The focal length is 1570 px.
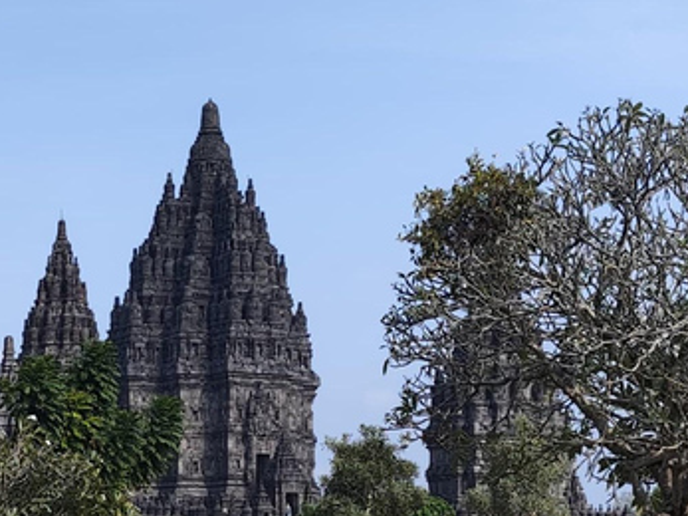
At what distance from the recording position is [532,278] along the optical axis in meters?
24.3

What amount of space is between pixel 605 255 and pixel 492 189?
3635 millimetres

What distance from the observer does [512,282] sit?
2475 centimetres

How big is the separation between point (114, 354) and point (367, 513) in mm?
12150

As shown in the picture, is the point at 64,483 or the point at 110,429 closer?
the point at 64,483

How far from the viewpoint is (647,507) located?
2357cm

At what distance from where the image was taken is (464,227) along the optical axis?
2724cm

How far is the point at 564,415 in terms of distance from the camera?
25646mm

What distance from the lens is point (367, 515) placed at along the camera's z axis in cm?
4940

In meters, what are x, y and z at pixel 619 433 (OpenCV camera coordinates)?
(4.16, 2.65, 23.45)

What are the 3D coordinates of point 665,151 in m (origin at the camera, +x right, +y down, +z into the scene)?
(4.97, -1.65, 24.18)

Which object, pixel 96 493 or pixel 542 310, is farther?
pixel 96 493

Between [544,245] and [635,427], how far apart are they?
124 inches

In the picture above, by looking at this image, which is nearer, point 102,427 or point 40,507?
point 40,507

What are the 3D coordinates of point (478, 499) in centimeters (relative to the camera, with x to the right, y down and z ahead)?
(493, 884, 5716)

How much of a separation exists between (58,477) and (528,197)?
47.9 feet

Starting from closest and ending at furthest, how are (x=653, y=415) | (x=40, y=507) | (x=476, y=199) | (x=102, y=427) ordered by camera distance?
(x=653, y=415)
(x=476, y=199)
(x=40, y=507)
(x=102, y=427)

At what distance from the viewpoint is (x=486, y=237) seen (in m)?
27.0

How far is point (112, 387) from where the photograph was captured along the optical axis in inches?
2209

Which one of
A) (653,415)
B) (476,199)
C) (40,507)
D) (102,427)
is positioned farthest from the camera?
(102,427)

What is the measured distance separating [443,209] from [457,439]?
398 cm

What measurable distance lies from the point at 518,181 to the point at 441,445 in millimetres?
4807

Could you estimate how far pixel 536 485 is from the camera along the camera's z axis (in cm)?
5410
